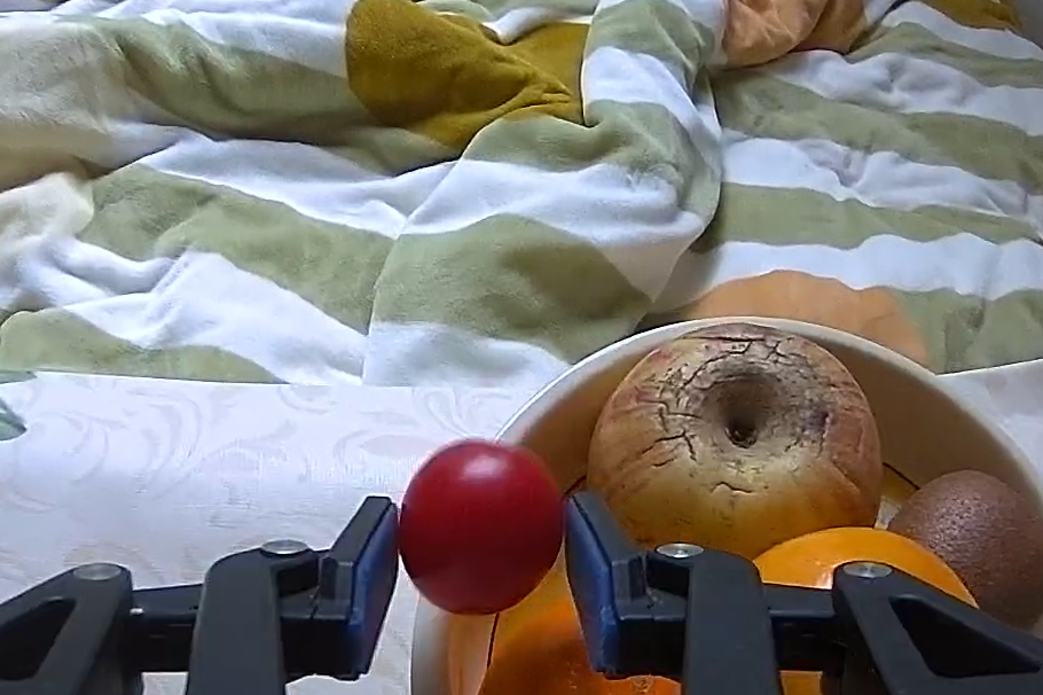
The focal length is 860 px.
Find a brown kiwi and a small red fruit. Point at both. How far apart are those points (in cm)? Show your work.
Brown kiwi: at (973, 538), depth ≈ 19.1 cm
Small red fruit: at (483, 526), depth ≈ 13.9 cm
Offset across the image ≈ 12.9 cm
Depth offset = 19.1 - 13.9 = 5.2 cm
Distance = √(offset across the image² + depth offset²) = √(12.9² + 5.2²) = 13.9 cm
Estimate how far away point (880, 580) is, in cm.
9.2
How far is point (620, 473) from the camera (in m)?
0.183
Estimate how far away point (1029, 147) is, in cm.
67.5
